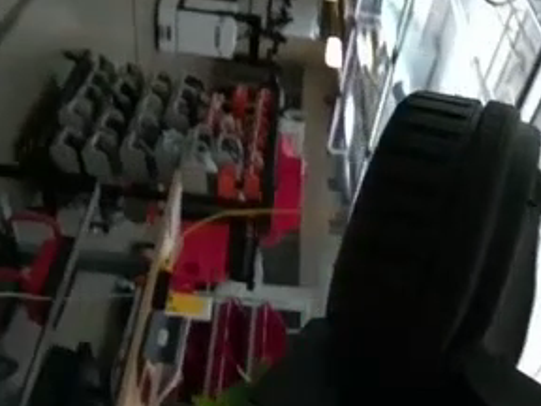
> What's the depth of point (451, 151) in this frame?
9 centimeters
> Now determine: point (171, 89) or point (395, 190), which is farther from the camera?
point (171, 89)
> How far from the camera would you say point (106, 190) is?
336 centimeters
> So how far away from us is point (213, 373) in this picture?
512 centimeters
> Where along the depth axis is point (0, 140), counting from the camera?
291 centimeters
